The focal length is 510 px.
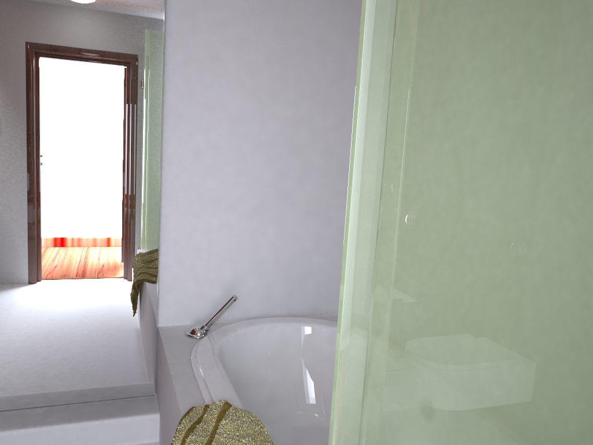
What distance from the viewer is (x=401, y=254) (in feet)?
1.72

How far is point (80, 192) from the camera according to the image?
2.11 meters

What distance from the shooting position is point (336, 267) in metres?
2.59

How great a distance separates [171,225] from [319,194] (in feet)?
2.36

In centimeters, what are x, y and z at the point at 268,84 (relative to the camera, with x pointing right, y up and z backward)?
(-12, 62, -233)

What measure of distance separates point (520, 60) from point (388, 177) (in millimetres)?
200

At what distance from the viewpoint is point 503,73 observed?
1.29 ft

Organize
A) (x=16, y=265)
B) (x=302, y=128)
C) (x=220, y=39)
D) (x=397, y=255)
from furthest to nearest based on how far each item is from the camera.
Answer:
(x=302, y=128)
(x=220, y=39)
(x=16, y=265)
(x=397, y=255)

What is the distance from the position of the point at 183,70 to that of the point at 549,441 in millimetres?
2112

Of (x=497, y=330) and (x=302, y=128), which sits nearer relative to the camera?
(x=497, y=330)

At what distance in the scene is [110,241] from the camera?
2.18m

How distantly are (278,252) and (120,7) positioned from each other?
1249 millimetres

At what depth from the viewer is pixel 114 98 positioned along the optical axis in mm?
2096

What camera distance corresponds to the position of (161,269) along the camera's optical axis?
2.29m

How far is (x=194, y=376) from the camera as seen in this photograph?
184 cm

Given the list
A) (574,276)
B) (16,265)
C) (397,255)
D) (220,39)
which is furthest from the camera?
(220,39)

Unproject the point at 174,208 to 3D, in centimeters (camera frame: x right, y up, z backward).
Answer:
(-54, 6, -227)

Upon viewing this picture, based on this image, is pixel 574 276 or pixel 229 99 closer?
pixel 574 276

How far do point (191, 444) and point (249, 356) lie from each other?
0.90m

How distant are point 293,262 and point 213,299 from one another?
1.38 ft

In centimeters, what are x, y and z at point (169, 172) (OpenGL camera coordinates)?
(-55, 22, -224)

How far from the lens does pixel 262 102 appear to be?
2331 mm

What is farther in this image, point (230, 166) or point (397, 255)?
point (230, 166)
